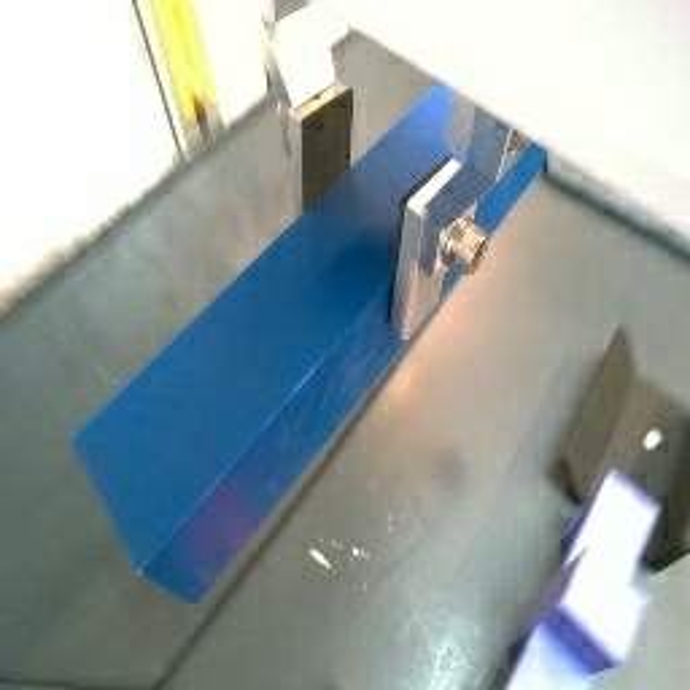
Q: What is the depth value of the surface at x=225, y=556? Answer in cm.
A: 14.5 cm.
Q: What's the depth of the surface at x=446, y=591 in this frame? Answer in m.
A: 0.311 m.
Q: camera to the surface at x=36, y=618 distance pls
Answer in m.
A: 0.253 m.
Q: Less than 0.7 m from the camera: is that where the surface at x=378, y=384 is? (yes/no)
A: Yes.
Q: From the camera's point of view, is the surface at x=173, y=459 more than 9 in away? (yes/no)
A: No.
